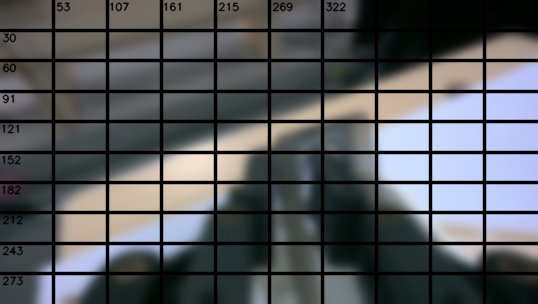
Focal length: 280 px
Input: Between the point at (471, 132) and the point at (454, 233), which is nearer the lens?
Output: The point at (454, 233)
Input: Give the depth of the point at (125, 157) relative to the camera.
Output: 128.5 centimeters
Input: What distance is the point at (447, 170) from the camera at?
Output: 28.8 centimeters
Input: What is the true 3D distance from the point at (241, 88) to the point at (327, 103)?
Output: 126.6 centimeters
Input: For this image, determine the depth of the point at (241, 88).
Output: 161.8 centimeters
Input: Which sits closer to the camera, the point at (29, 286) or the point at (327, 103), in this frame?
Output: The point at (327, 103)
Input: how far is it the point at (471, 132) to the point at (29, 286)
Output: 125.1 centimeters
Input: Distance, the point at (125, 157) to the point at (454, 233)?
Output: 133.7 centimeters
